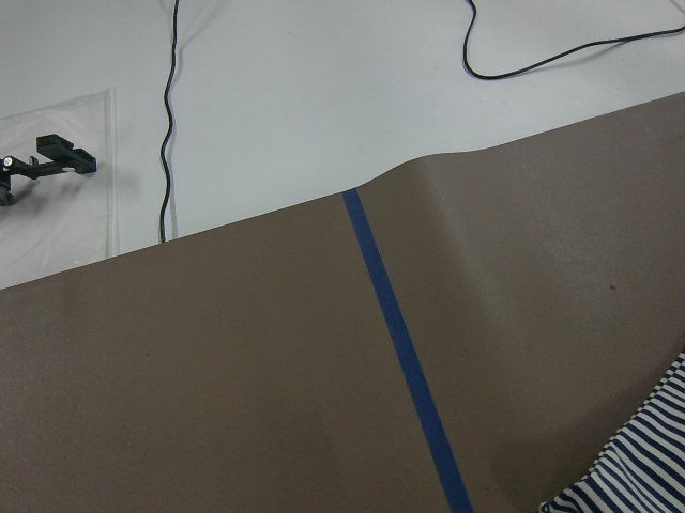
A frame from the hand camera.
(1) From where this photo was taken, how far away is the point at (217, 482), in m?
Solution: About 0.254 m.
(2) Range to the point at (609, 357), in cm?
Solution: Approximately 25.9 cm.
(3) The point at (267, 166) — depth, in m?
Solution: Approximately 0.488 m.
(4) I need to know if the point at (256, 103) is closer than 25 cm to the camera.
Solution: no
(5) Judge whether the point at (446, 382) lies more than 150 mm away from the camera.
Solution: yes
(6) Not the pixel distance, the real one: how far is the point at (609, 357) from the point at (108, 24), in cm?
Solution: 67.2 cm
